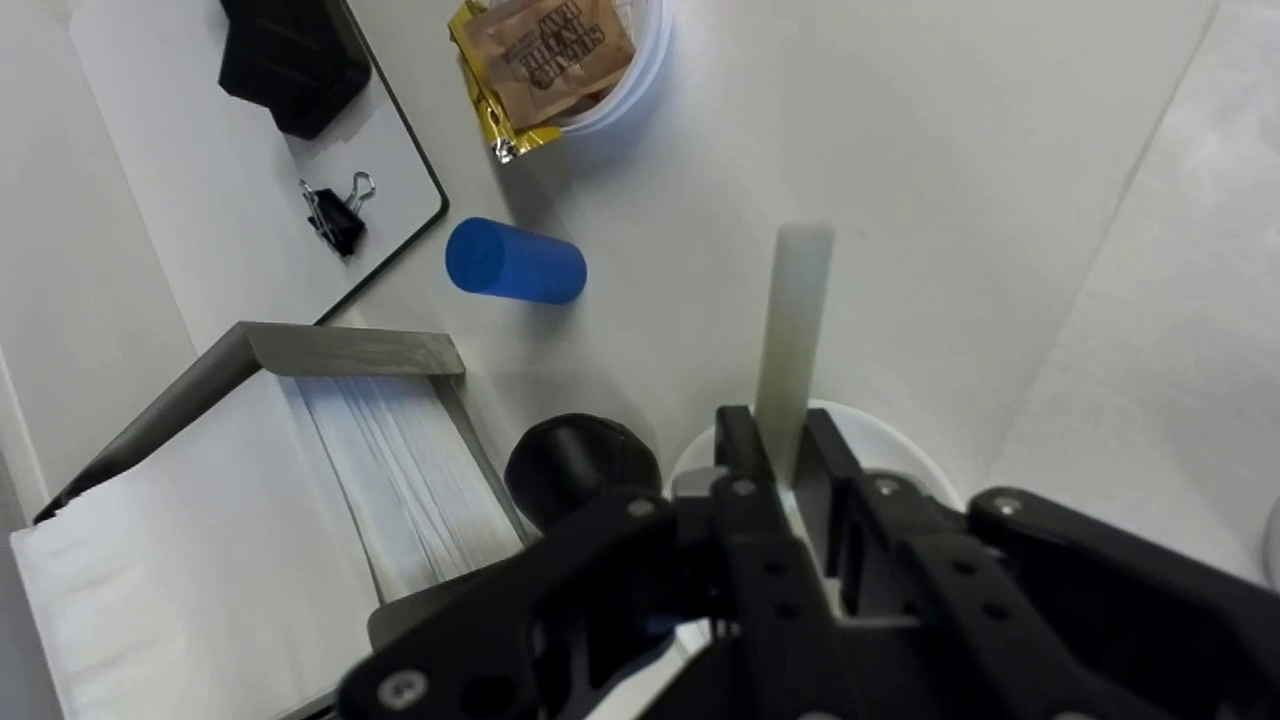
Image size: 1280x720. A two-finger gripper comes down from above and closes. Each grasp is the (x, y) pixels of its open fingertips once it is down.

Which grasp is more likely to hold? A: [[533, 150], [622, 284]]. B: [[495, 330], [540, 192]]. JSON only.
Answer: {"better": "B", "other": "misses"}

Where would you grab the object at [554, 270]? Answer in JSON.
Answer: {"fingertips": [[510, 323], [531, 204]]}

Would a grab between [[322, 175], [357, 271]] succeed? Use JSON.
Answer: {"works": true}

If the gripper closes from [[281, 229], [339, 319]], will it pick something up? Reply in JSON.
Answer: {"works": false, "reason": "misses"}

